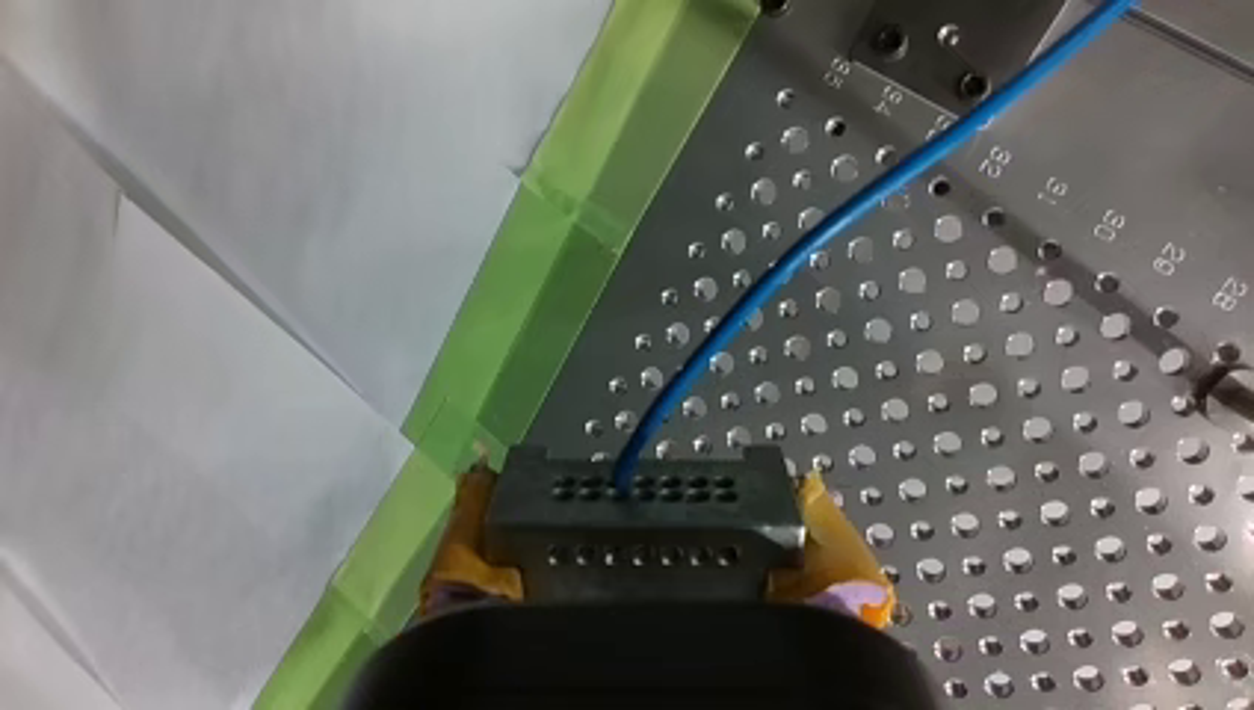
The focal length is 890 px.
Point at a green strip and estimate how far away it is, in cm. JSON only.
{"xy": [666, 42], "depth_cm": 32.0}
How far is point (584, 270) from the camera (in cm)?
34.2
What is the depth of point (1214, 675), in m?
0.284
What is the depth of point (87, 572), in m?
0.480
